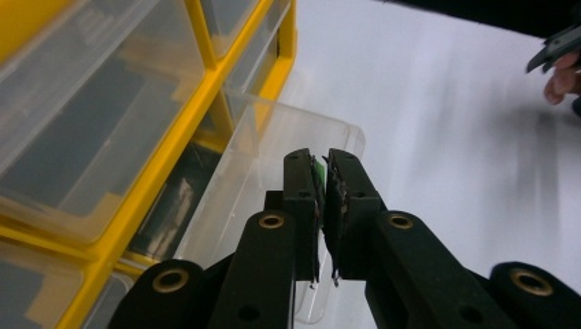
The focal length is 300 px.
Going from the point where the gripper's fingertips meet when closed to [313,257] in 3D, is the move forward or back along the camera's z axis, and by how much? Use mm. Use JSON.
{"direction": "back", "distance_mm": 31}

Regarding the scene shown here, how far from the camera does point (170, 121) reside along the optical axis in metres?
0.163

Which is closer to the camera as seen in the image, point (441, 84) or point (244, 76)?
point (244, 76)

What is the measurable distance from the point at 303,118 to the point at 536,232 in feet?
0.799

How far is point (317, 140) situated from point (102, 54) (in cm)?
14.4

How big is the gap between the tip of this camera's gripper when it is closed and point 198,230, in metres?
0.088

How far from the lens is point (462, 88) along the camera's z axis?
339 millimetres

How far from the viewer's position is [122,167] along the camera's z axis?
13.8 centimetres

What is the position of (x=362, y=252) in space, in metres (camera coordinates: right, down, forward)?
(0.020, 0.024, 0.081)

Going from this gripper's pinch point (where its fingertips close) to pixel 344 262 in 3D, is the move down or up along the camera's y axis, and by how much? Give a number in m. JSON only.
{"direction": "down", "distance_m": 0.019}

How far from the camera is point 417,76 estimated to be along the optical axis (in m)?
0.346

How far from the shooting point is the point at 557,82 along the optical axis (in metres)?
0.264

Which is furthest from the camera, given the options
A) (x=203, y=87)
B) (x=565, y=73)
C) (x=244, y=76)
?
(x=565, y=73)

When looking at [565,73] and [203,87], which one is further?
[565,73]

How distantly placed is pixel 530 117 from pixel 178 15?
366mm

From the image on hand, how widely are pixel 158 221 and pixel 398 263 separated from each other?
0.792 ft

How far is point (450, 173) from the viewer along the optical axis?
0.291m

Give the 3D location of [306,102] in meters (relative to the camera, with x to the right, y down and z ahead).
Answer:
(0.017, -0.069, 0.326)

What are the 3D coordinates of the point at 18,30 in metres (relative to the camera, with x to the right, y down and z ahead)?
(-0.068, -0.033, 0.074)

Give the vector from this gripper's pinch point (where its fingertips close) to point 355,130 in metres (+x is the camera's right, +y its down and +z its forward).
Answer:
(0.031, -0.029, 0.073)

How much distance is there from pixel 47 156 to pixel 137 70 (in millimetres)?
50

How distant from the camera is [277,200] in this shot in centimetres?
9.2

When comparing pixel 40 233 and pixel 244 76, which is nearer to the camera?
pixel 40 233

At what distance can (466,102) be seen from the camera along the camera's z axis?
1.083 feet

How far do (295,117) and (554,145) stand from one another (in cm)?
29.5

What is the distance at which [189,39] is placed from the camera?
15.5cm

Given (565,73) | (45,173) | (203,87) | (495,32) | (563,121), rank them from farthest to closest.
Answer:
1. (495,32)
2. (563,121)
3. (565,73)
4. (203,87)
5. (45,173)
